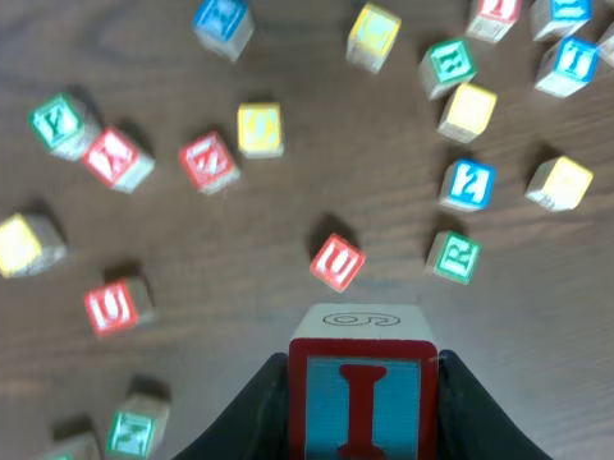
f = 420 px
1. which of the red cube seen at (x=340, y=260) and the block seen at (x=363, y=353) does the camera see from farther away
The red cube
